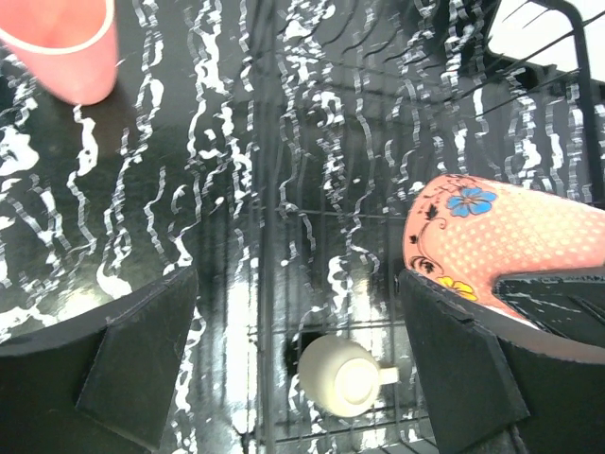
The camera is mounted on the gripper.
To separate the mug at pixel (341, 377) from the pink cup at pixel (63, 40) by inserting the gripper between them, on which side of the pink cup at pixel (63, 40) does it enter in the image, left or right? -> Right.
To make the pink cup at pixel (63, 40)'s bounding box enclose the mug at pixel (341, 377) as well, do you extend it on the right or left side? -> Right.
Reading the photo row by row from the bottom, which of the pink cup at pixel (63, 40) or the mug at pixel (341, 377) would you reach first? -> The mug.
